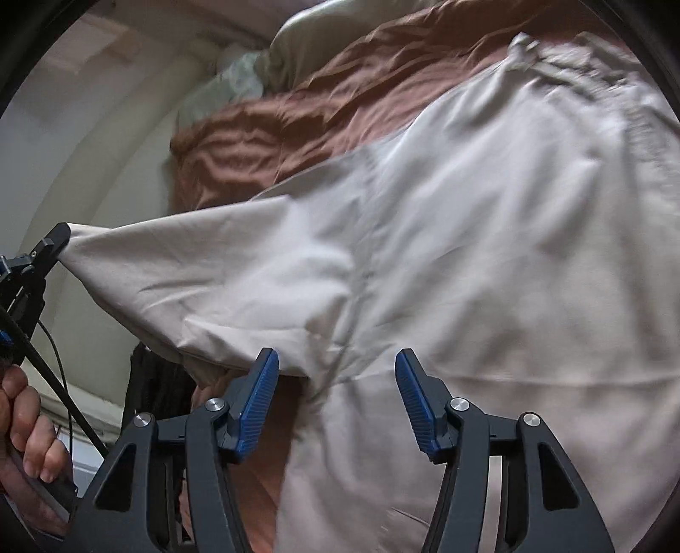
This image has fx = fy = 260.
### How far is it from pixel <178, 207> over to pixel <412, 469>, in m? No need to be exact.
roughly 0.71 m

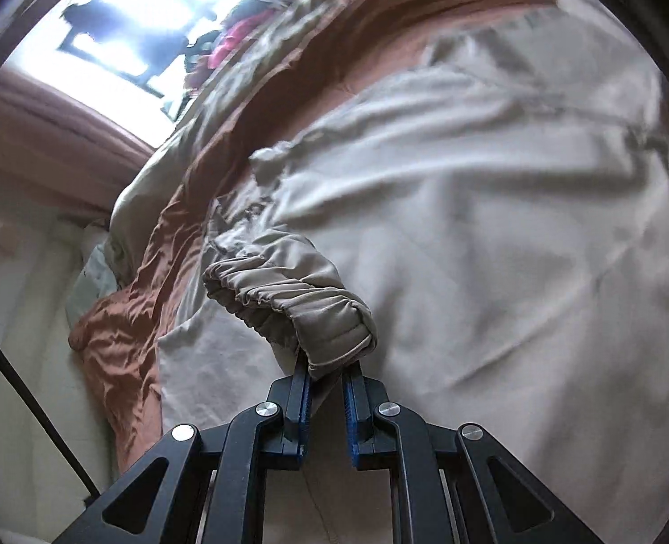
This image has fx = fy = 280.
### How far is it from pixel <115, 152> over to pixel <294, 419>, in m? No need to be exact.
roughly 1.54 m

